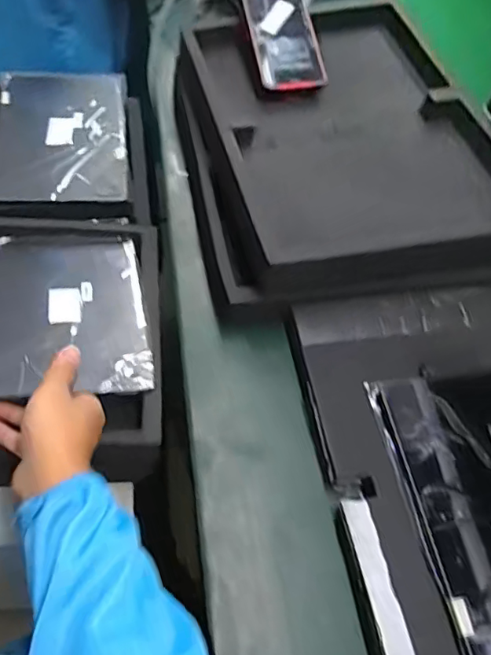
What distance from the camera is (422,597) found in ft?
1.333

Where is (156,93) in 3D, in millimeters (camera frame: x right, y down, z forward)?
(-126, -299, 735)

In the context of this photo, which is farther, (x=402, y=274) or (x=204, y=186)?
(x=204, y=186)

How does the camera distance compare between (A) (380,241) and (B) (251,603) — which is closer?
(B) (251,603)

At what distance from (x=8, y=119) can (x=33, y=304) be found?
325 mm

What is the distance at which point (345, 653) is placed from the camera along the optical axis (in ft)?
1.305

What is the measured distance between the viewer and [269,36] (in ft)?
2.347

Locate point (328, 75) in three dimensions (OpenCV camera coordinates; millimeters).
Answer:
(85, -288, 710)

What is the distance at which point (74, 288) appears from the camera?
0.544 meters

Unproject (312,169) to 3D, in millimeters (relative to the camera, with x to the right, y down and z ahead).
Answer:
(64, -168, 646)

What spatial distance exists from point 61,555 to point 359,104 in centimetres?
60.6

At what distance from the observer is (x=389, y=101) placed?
0.707 metres

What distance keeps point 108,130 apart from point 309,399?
455 millimetres

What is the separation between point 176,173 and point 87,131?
133mm

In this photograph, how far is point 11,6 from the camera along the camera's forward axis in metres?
1.084

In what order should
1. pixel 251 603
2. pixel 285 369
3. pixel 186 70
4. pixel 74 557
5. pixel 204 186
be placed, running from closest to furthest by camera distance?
pixel 74 557
pixel 251 603
pixel 285 369
pixel 204 186
pixel 186 70

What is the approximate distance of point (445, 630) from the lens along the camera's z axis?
15.64 inches

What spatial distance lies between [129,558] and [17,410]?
19.1 cm

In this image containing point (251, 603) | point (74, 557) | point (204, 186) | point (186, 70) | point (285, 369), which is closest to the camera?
point (74, 557)

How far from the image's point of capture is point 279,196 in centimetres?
60.3

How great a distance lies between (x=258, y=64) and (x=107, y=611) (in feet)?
2.091

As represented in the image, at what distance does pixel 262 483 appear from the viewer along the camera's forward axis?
46.7 centimetres

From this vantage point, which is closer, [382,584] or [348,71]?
[382,584]
